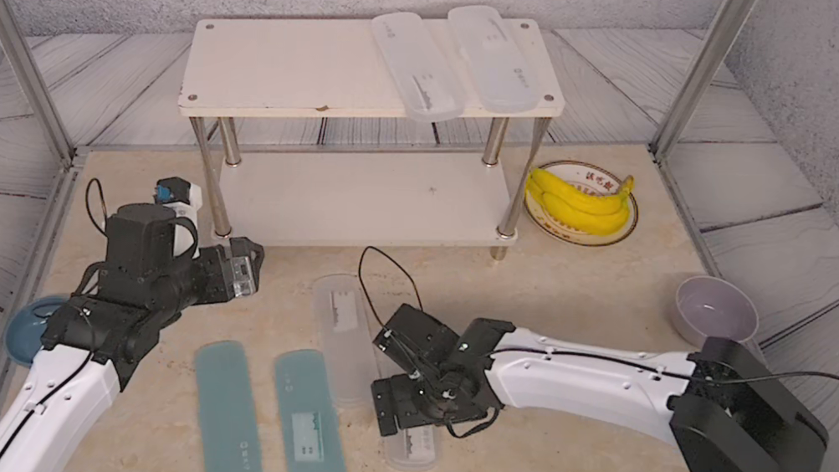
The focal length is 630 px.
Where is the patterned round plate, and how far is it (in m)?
(588, 178), 1.176 m
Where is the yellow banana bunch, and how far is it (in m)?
(580, 210), 1.062 m
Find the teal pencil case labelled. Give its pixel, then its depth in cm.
(309, 418), 87.6 cm
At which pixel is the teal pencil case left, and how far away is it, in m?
(233, 455), 0.846 m
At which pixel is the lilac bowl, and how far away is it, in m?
(707, 294), 0.949 m
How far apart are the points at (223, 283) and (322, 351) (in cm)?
31.1
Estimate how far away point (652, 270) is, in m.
1.058
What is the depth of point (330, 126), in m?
1.243
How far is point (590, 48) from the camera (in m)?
1.110
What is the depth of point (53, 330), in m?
0.541
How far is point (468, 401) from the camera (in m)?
0.632
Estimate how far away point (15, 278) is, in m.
1.103
